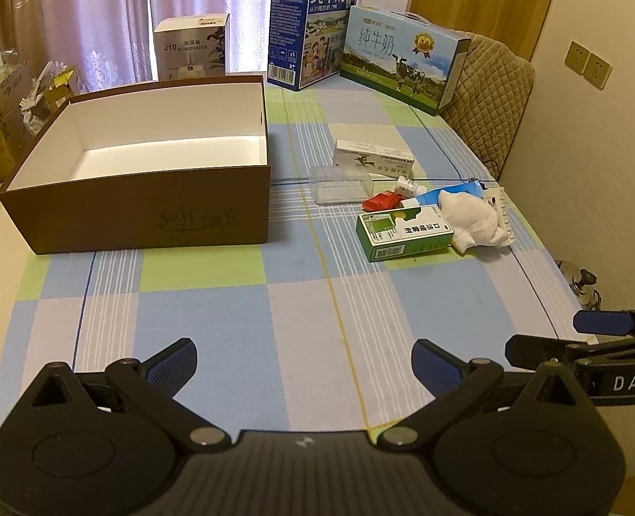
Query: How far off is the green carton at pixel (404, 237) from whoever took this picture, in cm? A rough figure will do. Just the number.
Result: 38
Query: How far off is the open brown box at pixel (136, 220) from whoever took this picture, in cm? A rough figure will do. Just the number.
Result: 33
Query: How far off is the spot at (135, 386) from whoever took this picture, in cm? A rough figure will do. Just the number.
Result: 7
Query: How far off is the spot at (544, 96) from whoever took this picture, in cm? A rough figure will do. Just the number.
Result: 79
